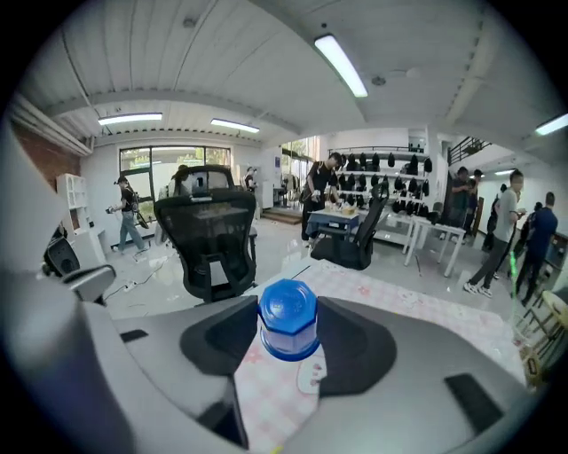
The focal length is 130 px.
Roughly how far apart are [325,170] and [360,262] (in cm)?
166.9

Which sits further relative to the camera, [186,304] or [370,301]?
[186,304]

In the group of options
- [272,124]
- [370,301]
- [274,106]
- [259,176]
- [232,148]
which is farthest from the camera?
[259,176]

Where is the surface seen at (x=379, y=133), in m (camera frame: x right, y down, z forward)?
(4.761, -5.072, 5.189)

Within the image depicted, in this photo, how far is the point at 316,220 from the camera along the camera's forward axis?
2108 mm

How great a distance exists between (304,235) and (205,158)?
4.061 metres

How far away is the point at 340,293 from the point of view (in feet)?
1.116

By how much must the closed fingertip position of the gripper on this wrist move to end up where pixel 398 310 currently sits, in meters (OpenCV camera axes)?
(0.289, 0.148, 0.146)

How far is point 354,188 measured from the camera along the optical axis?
105.47 inches

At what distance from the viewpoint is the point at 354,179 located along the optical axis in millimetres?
2567

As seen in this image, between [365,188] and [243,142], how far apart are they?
4229 mm

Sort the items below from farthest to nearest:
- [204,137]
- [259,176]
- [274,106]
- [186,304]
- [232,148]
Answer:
1. [259,176]
2. [232,148]
3. [204,137]
4. [274,106]
5. [186,304]

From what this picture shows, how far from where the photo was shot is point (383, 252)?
7.245ft

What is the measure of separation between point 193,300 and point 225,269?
1.067 meters

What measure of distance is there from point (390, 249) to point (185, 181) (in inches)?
124.95

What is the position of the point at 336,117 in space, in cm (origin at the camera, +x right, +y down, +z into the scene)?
(122.1, -280.5, 259.6)

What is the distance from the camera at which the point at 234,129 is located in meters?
3.363

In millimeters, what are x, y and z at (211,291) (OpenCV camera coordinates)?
(-461, 366, 720)

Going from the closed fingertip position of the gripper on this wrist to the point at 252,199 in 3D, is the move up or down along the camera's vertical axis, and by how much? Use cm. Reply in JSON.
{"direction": "up", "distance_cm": 21.9}

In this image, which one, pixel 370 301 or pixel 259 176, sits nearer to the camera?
pixel 370 301

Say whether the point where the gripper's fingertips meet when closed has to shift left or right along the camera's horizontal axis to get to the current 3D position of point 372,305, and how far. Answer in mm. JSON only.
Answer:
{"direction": "right", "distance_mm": 226}

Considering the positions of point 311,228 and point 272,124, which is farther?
point 272,124

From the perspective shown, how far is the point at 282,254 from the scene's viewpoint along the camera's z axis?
2.356 meters

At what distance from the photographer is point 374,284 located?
0.366m

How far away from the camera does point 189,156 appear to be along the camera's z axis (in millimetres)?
3336

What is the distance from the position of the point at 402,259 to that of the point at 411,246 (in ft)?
1.402

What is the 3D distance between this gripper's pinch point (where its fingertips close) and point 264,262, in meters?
2.091
